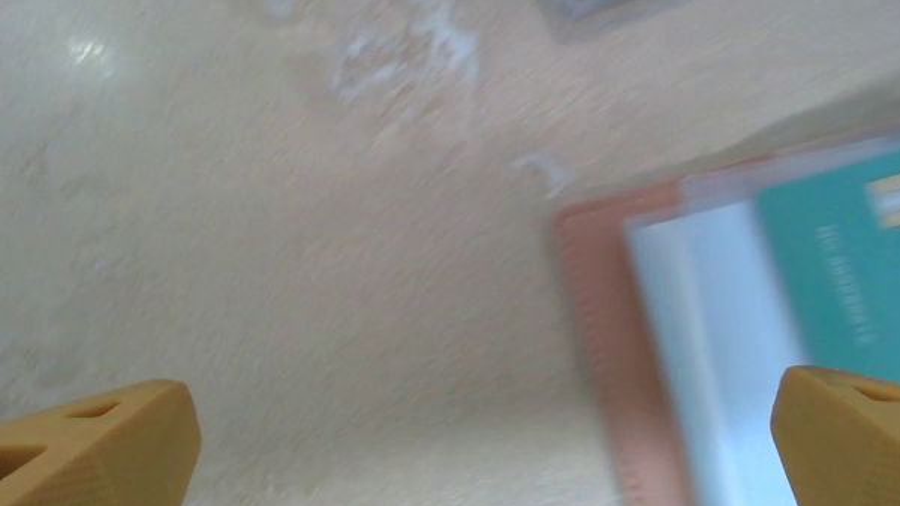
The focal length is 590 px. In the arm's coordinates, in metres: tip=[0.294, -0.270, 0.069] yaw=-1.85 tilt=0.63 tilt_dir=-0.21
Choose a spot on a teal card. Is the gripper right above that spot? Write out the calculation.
Teal card: pixel (863, 234)
Spot straight below the gripper: (490, 356)
Offset right in the picture ≈ 0.088 m
Offset up in the picture ≈ 0.029 m
Picture right, in the arm's axes = (cos(yaw), sin(yaw)) = (cos(-1.85), sin(-1.85)) = (-0.276, -0.961)
Picture up, in the arm's axes = (-sin(yaw), cos(yaw)) = (0.961, -0.276)
Move = offset right × picture right + offset up × picture up = 0.088 × (-0.276, -0.961) + 0.029 × (0.961, -0.276) = (0.004, -0.093) m
New position = tip + move = (0.294, -0.270) + (0.004, -0.093) = (0.298, -0.363) m
Distance to move = √(0.004² + (-0.093)²) = 0.093 m
Lined up (within 0.02 m)? 0.093 ≥ 0.02, so no
